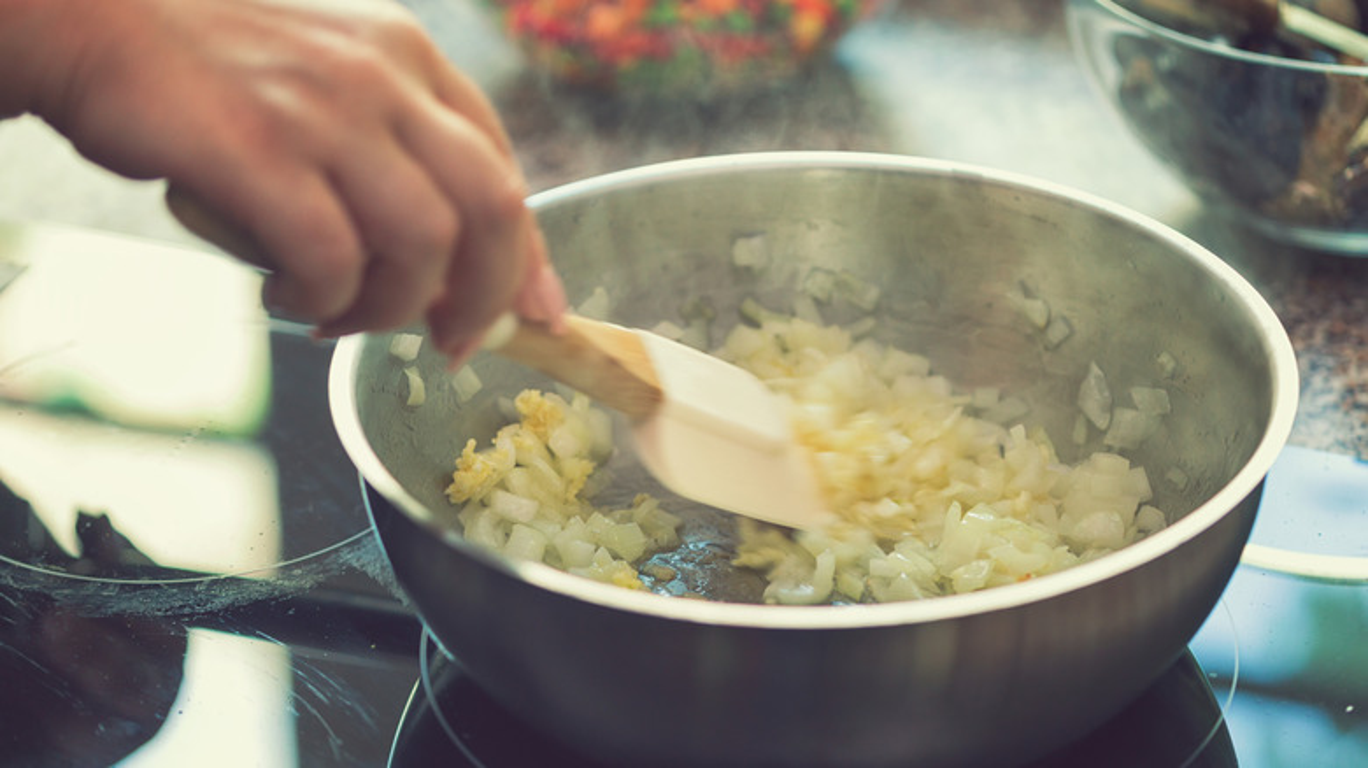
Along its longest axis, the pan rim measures 23 centimeters.
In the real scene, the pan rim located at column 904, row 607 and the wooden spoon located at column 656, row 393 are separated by 14 centimeters, point to point.
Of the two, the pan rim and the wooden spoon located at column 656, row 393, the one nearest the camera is the pan rim.
